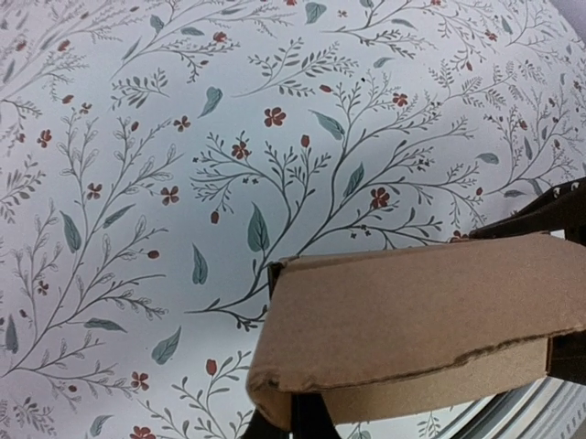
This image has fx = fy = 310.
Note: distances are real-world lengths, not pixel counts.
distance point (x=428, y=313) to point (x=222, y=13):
285 millimetres
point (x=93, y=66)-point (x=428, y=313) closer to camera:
Point (x=428, y=313)
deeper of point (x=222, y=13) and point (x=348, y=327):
Point (x=222, y=13)
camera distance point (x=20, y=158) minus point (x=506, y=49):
-64 millimetres
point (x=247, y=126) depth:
218 millimetres
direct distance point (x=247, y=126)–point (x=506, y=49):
309 millimetres
